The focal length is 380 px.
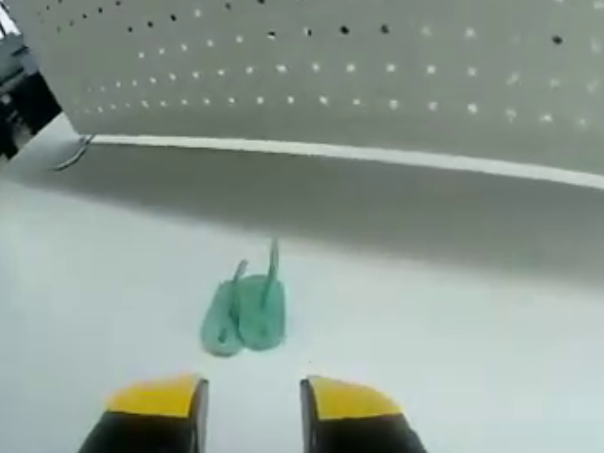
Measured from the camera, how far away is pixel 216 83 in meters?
0.277

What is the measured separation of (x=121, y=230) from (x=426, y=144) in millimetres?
244

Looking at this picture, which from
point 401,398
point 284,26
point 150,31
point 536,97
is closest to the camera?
point 401,398

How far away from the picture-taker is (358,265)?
0.219 m

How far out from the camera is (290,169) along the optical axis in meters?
0.291

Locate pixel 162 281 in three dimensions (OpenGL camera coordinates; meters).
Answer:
(-0.092, -0.038, -0.240)

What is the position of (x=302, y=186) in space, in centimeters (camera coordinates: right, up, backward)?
(0.1, 2.9, -27.6)

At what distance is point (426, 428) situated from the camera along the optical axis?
14.9 centimetres

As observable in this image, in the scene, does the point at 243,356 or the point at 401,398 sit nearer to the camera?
the point at 401,398

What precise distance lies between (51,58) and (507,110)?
43.3 centimetres

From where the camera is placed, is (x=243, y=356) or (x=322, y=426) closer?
(x=322, y=426)

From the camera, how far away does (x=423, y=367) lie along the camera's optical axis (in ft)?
0.558

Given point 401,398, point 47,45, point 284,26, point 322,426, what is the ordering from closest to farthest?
1. point 322,426
2. point 401,398
3. point 284,26
4. point 47,45

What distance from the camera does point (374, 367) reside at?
0.176 metres

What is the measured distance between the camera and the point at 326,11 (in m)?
0.202

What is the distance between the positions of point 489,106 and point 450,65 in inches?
1.44

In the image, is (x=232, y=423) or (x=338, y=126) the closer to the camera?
(x=232, y=423)

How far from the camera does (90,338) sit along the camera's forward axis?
217 millimetres

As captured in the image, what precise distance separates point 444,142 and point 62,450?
0.312 meters

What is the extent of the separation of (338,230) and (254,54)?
0.439 feet

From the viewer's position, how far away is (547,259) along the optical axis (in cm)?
18.9

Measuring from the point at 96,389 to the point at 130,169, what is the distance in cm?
22.6

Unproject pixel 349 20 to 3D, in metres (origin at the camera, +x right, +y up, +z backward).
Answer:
(0.032, 0.121, -0.201)
